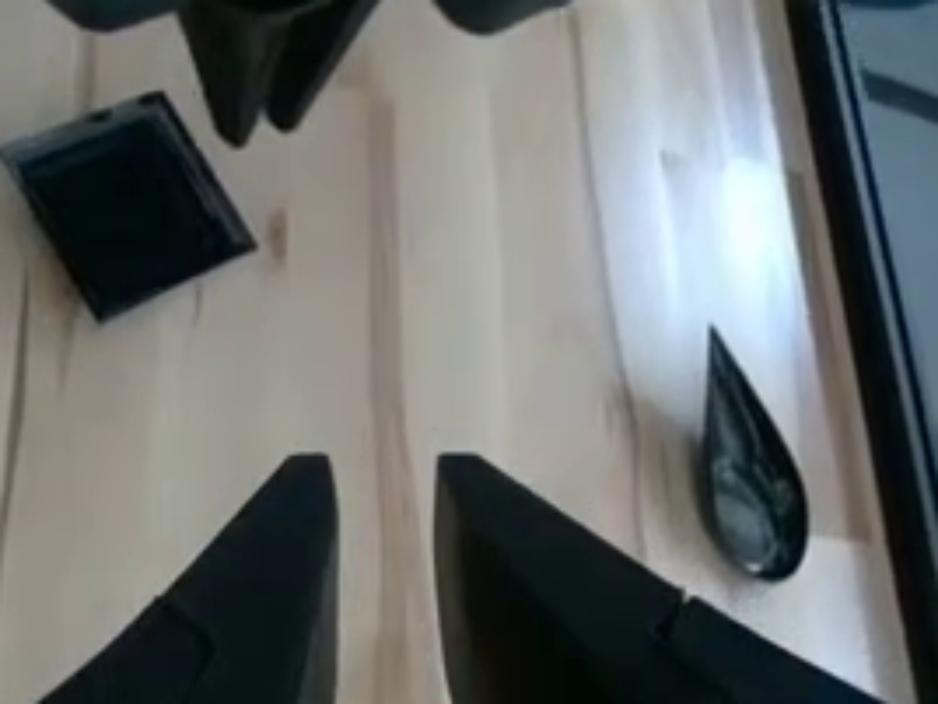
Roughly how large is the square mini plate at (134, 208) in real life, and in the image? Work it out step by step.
Real span: about 6.2 cm
Edges: (83, 119), (175, 284)
Span in the image = sqrt((175 - 83)^2 + (284 - 119)^2) = 189 px
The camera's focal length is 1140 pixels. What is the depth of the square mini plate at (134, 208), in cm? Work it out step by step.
Distance = focal length * real span / span in the image = 1140 * 6.2 / 189 = 37.4 cm
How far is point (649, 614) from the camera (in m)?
0.073
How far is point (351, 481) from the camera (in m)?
0.370
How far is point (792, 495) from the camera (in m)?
0.435
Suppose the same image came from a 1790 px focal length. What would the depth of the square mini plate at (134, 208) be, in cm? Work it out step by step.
Distance = focal length * real span / span in the image = 1790 * 6.2 / 189 = 58.7 cm
